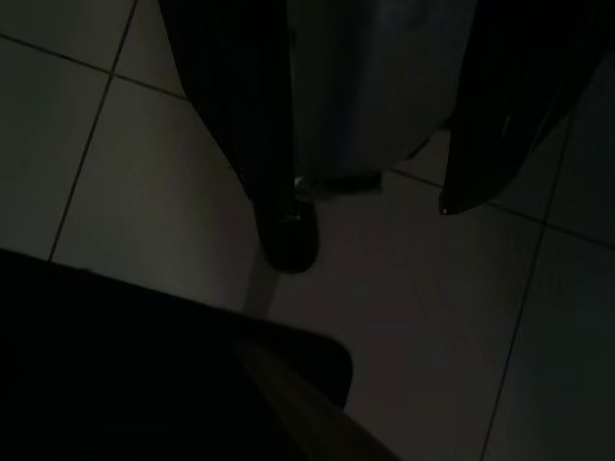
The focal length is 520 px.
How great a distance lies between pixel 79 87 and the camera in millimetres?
630

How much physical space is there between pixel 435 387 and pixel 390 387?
0.202 feet

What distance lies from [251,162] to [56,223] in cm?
60.6

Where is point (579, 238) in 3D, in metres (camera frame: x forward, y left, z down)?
(0.684, -0.369, 0.011)

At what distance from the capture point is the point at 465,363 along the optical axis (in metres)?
0.660

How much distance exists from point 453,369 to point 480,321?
0.073m

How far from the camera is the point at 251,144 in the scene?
8.3cm

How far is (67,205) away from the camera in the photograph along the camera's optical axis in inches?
24.43

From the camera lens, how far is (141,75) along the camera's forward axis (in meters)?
0.636

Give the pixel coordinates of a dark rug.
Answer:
[80, 417]

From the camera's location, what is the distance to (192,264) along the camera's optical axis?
2.061ft

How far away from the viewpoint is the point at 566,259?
2.233 feet

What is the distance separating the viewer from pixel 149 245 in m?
0.625

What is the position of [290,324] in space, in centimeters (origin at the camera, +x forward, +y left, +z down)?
(63.3, 2.1, 11.7)

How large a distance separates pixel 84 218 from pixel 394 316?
15.60 inches
